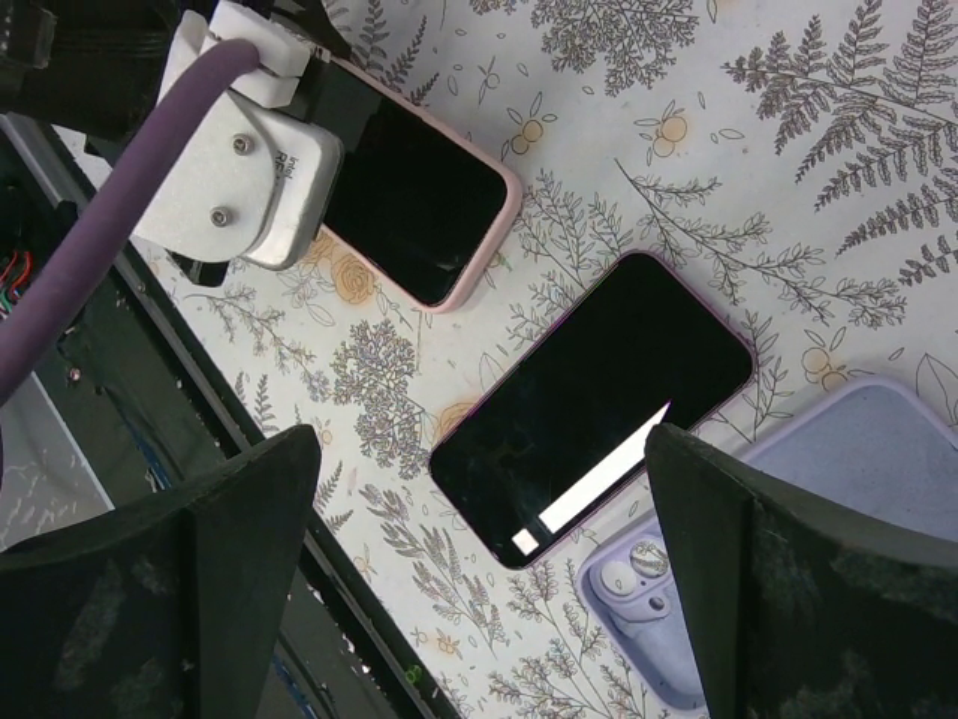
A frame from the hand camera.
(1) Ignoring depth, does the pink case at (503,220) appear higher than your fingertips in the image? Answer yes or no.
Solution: yes
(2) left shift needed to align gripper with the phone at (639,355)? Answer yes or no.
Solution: no
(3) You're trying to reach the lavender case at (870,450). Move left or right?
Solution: right
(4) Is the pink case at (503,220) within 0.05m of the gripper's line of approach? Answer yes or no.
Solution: yes
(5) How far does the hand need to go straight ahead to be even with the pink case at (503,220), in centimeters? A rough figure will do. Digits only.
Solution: 13
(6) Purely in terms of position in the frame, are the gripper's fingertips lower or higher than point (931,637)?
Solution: higher
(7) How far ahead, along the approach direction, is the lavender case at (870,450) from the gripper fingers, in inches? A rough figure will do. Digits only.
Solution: 1
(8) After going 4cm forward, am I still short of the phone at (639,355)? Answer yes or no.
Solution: yes
